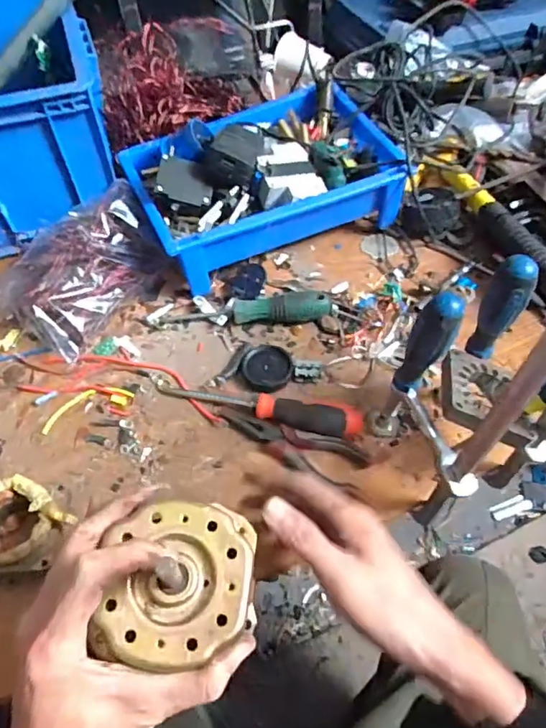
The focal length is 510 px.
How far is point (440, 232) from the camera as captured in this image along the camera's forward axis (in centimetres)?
65.0

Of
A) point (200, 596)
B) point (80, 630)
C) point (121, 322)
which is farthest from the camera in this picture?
point (121, 322)

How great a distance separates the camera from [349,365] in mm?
557

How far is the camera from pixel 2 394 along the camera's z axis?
55.0 centimetres

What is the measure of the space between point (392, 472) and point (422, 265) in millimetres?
284

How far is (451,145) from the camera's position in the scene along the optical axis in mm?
694

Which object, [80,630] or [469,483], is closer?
[80,630]

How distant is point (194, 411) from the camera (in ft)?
1.730

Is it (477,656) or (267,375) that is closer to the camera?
(477,656)

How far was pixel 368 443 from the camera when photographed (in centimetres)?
50.1

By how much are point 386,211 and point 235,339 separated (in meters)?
0.252

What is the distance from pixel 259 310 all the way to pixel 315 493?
26.6 cm

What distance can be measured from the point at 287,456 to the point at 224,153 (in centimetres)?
32.4

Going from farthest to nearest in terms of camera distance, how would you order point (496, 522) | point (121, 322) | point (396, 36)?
point (496, 522), point (396, 36), point (121, 322)

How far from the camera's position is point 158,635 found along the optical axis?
0.876 feet

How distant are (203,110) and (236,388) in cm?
39.7

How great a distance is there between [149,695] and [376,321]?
16.67 inches

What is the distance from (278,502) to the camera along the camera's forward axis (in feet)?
1.071

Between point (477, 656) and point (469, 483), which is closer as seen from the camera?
point (477, 656)

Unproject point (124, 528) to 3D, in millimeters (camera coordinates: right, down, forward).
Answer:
(-83, 91, 286)

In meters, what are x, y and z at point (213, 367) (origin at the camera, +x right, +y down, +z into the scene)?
(-0.065, 0.004, 0.559)

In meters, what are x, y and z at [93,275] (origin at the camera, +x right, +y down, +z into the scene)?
(-0.202, -0.100, 0.576)

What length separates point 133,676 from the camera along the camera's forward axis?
10.19 inches
